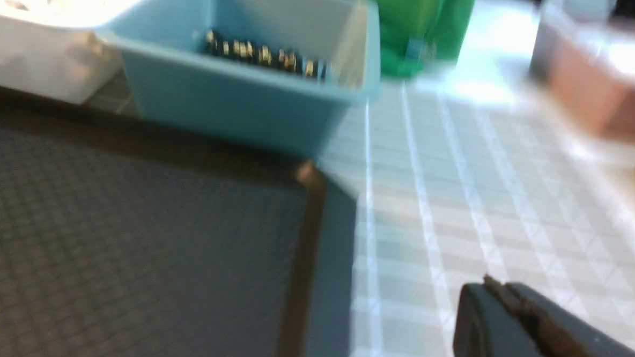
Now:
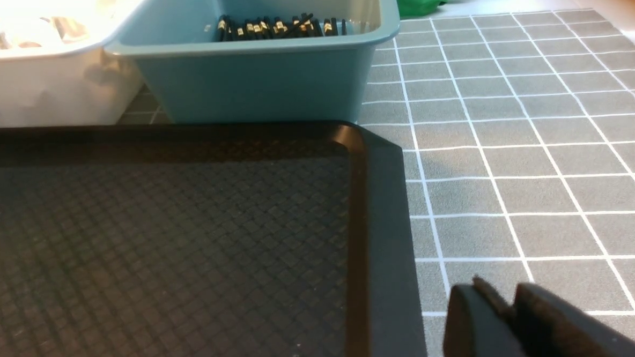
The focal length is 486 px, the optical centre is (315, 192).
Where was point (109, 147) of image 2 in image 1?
[70, 126]
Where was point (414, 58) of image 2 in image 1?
[381, 120]
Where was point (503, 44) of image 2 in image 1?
[460, 130]
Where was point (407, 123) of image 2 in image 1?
[364, 178]
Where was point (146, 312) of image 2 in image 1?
[77, 300]
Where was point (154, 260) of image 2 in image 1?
[95, 250]
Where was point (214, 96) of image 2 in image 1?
[191, 105]
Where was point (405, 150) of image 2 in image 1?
[358, 202]
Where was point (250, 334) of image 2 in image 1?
[179, 344]
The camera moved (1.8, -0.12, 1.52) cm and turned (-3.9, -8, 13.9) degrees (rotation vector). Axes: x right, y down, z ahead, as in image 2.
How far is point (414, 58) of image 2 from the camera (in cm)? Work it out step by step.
Same point in image 1: (381, 120)
Lens distortion: small
With the camera's turn undone = (381, 120) rotated by (3.9, 8, -13.9) degrees = (428, 61)
Shift in x = 428 − 414 = 14 px
Pixels from centre = 428 − 315 = 113 px
Depth = (focal length × move right − pixels from centre × move ahead) / shift = (486 × 1.8 − 113 × 1.52) / 14 = (874.8 − 171.76) / 14 = 703.04 / 14 = 50.2 cm
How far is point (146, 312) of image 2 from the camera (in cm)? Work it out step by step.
Same point in image 1: (77, 300)
Lens distortion: small
With the camera's turn undone = (77, 300) rotated by (3.9, 8, -13.9) degrees = (185, 304)
Shift in x = 185 − 146 = 39 px
Pixels from centre = 185 − 315 = -130 px
Depth = (focal length × move right − pixels from centre × move ahead) / shift = (486 × 1.8 − (-130) × 1.52) / 39 = (874.8 − (-197.6)) / 39 = 1072.4 / 39 = 27.5 cm
